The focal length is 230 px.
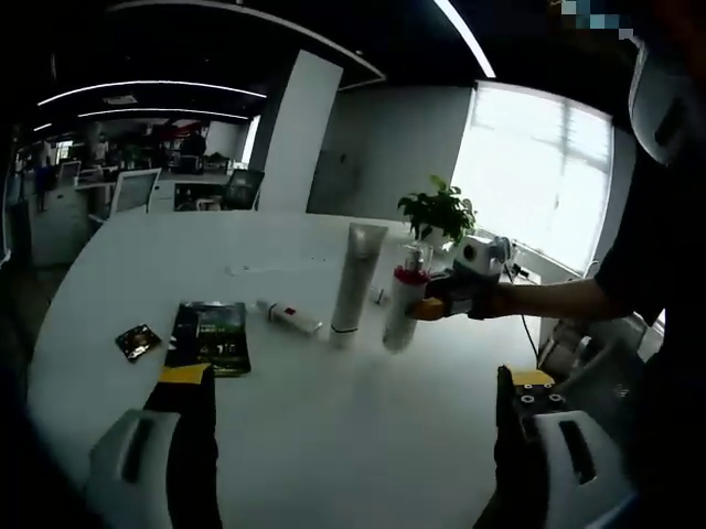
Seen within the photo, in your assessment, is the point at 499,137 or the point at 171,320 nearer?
the point at 171,320

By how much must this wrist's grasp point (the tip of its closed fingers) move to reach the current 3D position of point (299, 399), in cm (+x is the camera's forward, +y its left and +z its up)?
(10.4, 6.4, -10.4)

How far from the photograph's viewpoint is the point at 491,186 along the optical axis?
2093 mm

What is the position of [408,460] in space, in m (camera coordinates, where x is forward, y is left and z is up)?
(0.176, -0.054, -0.206)

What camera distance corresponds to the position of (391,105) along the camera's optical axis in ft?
9.077

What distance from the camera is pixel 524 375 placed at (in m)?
0.081

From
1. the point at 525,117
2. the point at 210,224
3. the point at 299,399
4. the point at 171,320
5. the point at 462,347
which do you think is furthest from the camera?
the point at 525,117

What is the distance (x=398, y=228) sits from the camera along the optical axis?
1.447 m

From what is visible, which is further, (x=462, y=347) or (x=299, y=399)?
(x=462, y=347)

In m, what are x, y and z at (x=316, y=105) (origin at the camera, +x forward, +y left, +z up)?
(2.491, 0.543, 2.070)

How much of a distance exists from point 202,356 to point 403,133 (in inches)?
125.20

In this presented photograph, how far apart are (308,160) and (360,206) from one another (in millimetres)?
993

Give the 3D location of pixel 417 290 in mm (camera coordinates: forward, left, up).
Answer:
(283, -74, -33)

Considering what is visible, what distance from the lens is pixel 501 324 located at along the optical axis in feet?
1.706

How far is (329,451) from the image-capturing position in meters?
0.175

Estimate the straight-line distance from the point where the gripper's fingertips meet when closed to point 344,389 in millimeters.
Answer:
173

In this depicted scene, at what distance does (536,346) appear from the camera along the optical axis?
17.14 inches

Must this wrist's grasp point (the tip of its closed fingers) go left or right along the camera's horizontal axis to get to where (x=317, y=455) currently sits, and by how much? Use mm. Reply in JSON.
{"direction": "left", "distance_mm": 37}

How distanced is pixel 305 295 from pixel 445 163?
255.0cm

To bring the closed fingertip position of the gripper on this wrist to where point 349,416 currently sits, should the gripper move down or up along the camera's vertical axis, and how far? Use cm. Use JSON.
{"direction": "down", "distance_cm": 12.1}

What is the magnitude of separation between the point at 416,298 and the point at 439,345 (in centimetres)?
16.8

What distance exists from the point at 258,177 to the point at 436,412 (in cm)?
217.1

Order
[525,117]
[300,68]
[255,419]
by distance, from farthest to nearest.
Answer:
[300,68]
[525,117]
[255,419]

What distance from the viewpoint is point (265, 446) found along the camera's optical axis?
0.159 m

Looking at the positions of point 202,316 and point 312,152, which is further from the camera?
point 312,152

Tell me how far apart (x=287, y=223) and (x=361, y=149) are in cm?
275.4

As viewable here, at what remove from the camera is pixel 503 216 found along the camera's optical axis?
2046 millimetres
